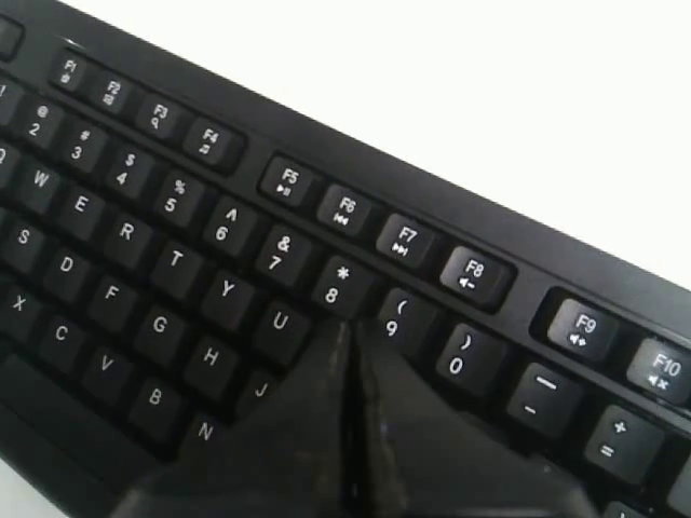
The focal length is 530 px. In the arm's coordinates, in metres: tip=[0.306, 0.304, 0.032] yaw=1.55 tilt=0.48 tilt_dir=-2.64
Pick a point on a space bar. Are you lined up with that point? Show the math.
Space bar: at (78, 432)
Going straight down, the gripper lands at: (371, 367)
Error right in the image ≈ -0.092 m
Error up in the image ≈ -0.026 m
Image right, in the arm's axes = (cos(yaw), sin(yaw)) = (cos(1.55), sin(1.55)) = (0.021, 1.000)
Image up, in the arm's axes = (-sin(yaw), cos(yaw)) = (-1.000, 0.021)
Move = error right · image right + error up · image up = -0.092 · (0.021, 1.000) + (-0.026) · (-1.000, 0.021) = (0.024, -0.093) m
New position = tip + move = (0.306, 0.304) + (0.024, -0.093) = (0.330, 0.211) m
Distance to move = √(0.024² + (-0.093)²) = 0.096 m
Lined up (within 0.02 m)? 0.096 ≥ 0.02, so no
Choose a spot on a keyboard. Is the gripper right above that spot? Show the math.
Keyboard: at (188, 221)
Going straight down, the gripper lands at: (371, 367)
Error right in the image ≈ -0.057 m
Error up in the image ≈ 0.040 m
Image right, in the arm's axes = (cos(yaw), sin(yaw)) = (cos(1.55), sin(1.55)) = (0.021, 1.000)
Image up, in the arm's axes = (-sin(yaw), cos(yaw)) = (-1.000, 0.021)
Move = error right · image right + error up · image up = -0.057 · (0.021, 1.000) + 0.040 · (-1.000, 0.021) = (-0.041, -0.056) m
New position = tip + move = (0.306, 0.304) + (-0.041, -0.056) = (0.265, 0.248) m
Distance to move = √((-0.041)² + (-0.056)²) = 0.069 m
Lined up (within 0.02 m)? 0.069 ≥ 0.02, so no
